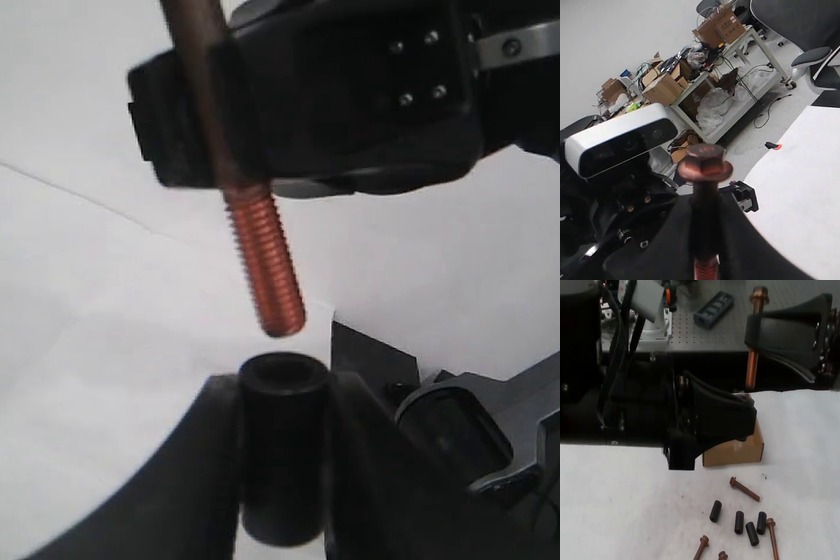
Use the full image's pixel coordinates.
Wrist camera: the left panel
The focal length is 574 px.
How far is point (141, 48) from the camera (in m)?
0.64
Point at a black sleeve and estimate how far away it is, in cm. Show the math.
Position in the image: (282, 468)
Endpoints: (244, 449), (323, 449)
Apparent span = 323 - 244 = 79 px
Actual span: about 1.4 cm
Distance from the camera = focal length * actual span / apparent span = 574 * 1.4 / 79 = 10.2 cm
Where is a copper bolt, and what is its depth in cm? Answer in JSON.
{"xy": [257, 250], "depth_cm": 12.3}
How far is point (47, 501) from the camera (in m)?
0.43
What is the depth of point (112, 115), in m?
0.68
